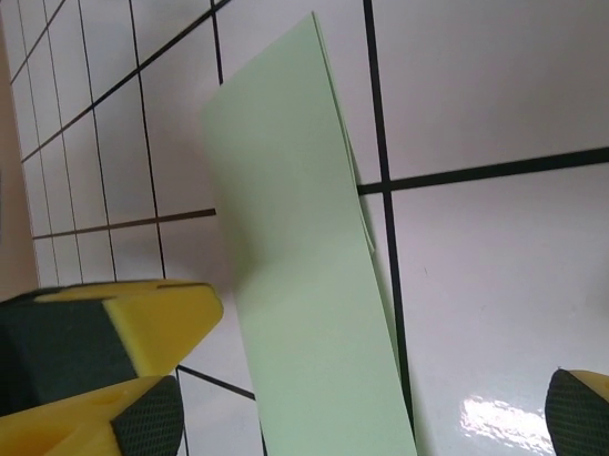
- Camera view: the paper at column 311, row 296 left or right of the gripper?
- Going by the photo, left.
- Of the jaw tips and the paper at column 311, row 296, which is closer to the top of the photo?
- The paper at column 311, row 296 is nearer the top of the photo than the jaw tips.
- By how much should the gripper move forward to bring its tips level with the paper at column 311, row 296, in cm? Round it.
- Roughly 9 centimetres ahead of the tips.
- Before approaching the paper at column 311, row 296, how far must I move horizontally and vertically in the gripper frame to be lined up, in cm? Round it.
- Go 2 centimetres to the left and 4 centimetres down.
